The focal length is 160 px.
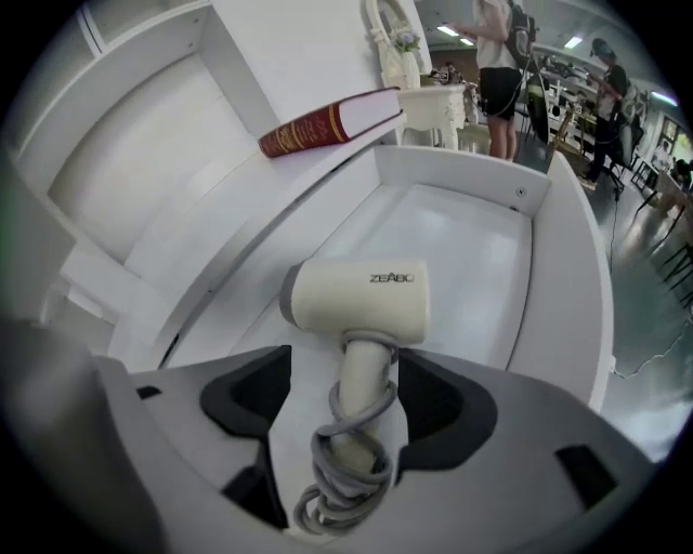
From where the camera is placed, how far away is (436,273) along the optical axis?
17.2cm

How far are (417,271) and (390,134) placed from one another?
0.29 metres

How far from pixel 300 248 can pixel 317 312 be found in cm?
15.3

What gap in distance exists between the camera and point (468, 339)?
0.13m

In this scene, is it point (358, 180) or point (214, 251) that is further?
point (358, 180)

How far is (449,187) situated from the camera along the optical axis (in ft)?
0.74

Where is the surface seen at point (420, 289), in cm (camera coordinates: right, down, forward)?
(4.4, 1.0, 9.2)

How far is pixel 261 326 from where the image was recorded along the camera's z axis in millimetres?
216

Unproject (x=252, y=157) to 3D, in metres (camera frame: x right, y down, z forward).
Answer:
(-0.343, -0.421, 0.480)

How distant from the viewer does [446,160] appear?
0.643 ft

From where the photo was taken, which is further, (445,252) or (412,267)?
(445,252)

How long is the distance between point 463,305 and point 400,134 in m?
0.30

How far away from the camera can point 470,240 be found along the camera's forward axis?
0.574 ft

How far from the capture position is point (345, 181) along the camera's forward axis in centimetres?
25.2

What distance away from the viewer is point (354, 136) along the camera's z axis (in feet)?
0.53

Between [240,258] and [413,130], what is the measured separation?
3.794 ft

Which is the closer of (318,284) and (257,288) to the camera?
(318,284)
